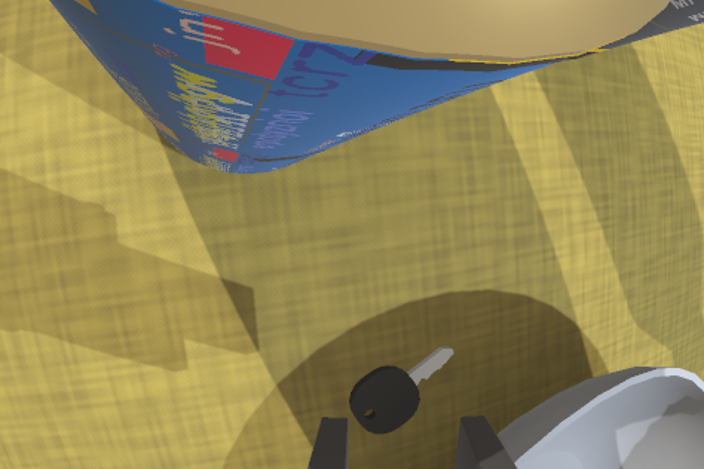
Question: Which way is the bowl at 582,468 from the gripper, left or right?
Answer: Right.

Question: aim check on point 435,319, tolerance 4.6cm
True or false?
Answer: True.

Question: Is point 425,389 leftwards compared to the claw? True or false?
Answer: False.

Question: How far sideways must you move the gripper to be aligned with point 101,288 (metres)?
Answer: Left 0.088m.

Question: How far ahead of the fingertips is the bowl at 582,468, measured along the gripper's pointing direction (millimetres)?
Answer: Approx. 74mm.

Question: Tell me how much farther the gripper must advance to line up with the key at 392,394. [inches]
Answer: Approx. 1.8in.

